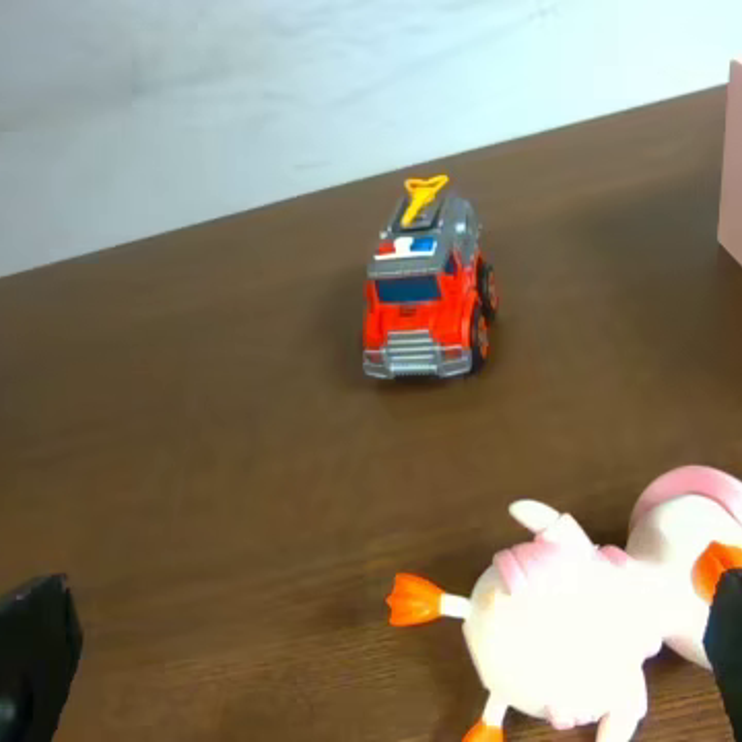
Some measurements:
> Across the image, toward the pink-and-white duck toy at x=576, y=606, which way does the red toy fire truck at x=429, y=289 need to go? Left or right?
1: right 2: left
1: right
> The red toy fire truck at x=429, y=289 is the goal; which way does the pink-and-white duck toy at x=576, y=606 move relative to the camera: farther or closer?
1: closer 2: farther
2: farther
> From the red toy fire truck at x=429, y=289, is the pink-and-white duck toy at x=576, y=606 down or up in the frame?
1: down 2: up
1: down
